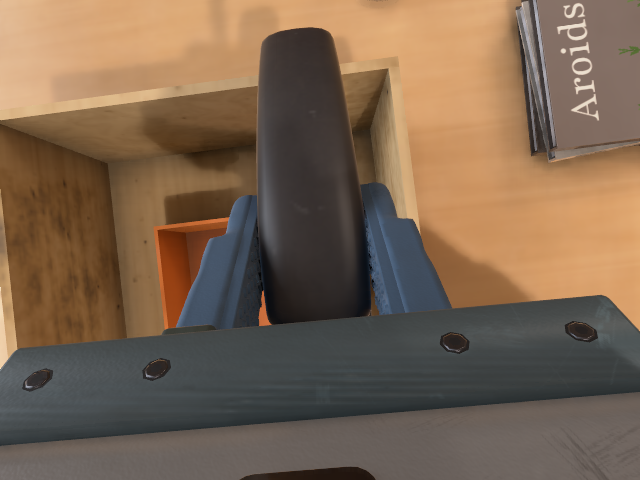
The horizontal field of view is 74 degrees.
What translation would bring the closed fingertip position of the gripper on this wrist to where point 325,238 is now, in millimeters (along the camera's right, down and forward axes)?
(4, 10, -33)

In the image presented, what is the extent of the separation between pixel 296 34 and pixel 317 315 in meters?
0.13

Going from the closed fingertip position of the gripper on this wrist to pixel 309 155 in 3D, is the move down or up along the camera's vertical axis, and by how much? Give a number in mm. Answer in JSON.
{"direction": "up", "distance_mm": 18}

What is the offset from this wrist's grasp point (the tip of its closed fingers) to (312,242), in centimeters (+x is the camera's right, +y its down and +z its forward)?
(0.0, 1.2, -3.3)

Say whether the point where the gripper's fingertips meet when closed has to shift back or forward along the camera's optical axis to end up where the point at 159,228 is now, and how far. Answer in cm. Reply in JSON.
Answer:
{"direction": "forward", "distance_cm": 18.9}

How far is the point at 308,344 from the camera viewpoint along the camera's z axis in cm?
7.3

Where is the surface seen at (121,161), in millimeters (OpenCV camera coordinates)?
(-200, -79, 425)

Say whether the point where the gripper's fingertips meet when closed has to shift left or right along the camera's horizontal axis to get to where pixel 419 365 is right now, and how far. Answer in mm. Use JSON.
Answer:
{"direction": "right", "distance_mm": 19}

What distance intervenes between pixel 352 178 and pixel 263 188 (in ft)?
0.10

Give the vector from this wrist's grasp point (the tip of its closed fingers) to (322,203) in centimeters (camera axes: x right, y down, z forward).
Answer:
(0.4, -0.1, -2.8)

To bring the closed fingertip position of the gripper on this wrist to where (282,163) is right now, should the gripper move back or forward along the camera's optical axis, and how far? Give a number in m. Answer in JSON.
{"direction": "back", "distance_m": 0.020}

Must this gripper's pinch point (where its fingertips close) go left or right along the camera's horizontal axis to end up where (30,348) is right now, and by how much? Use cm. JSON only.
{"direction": "left", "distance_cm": 5.2}

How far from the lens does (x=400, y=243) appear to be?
0.392 feet

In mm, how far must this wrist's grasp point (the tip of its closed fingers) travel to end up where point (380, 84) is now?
177

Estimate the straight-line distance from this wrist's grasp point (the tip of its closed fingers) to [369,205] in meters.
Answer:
0.03

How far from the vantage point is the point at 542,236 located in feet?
1.37

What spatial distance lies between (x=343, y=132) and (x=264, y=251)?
0.05 meters

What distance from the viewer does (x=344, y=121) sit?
0.15m

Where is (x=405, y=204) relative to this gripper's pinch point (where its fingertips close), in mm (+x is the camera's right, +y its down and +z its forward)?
(58, -12, 110)

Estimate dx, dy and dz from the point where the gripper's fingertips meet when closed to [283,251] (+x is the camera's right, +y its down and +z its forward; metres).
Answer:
(-0.009, 0.014, -0.033)
